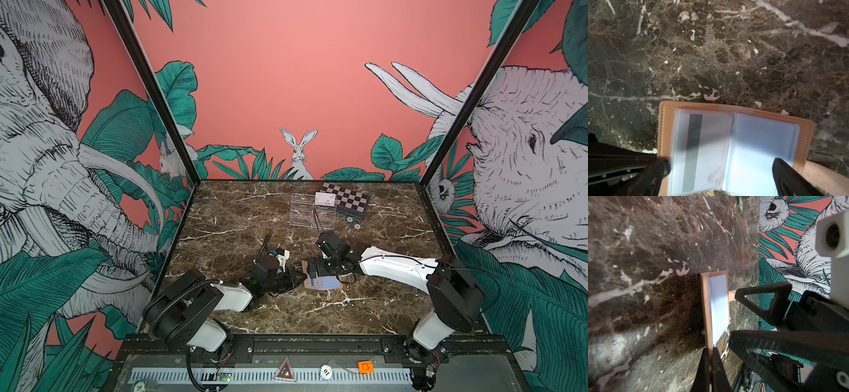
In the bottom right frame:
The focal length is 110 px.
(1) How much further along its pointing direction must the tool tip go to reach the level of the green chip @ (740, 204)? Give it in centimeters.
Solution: The green chip @ (740, 204) is 29.3 centimeters ahead.
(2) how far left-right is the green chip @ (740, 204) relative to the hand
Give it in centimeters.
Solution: Roughly 8.6 centimeters right for the green chip @ (740, 204).
